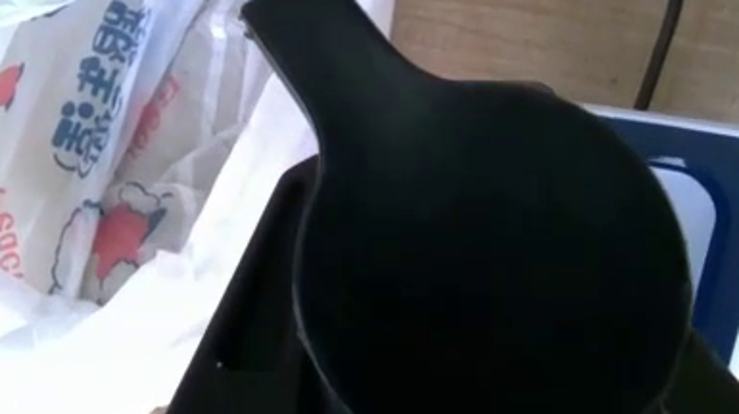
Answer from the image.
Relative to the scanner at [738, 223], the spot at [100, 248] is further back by 187mm.
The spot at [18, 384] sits 245mm from the camera.
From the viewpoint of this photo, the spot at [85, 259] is 344mm away.
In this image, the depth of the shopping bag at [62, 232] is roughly 351mm.
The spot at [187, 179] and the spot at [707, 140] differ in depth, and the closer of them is the spot at [707, 140].
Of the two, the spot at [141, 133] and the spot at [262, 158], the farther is the spot at [141, 133].
